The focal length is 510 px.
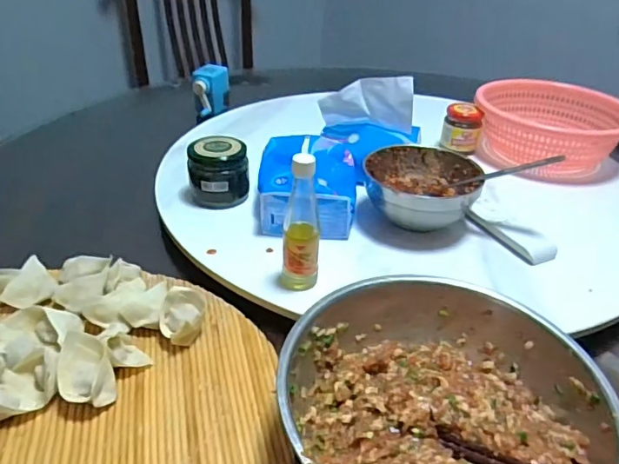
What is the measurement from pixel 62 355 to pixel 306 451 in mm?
213

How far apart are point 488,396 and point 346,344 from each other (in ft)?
0.387

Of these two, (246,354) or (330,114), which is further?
(330,114)

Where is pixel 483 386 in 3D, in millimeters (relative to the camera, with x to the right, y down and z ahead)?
(137, 122, 402)

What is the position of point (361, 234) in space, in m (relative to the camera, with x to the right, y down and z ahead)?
(0.060, 0.003, 0.593)

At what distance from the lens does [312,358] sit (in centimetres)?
40.1

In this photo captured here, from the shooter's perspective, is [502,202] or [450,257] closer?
[450,257]

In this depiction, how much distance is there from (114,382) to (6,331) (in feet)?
0.351

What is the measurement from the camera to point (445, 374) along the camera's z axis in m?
0.414

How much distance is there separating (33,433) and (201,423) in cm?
12.2

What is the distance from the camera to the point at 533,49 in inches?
62.23

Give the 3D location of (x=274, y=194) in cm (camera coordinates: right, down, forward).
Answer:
(-3.8, -4.1, 55.3)

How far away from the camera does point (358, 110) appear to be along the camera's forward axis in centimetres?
66.3

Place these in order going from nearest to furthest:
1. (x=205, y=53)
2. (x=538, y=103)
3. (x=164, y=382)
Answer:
(x=164, y=382), (x=538, y=103), (x=205, y=53)

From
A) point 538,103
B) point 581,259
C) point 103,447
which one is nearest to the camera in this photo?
point 103,447

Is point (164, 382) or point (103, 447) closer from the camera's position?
point (103, 447)

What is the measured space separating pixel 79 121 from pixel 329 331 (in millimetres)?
731

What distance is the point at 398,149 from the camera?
0.634 metres

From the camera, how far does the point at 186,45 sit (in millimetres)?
1696

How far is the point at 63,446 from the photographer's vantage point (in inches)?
14.51

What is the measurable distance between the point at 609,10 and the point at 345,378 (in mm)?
1438

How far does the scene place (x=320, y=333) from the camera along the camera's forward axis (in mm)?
403

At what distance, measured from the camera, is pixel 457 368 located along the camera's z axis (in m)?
0.423
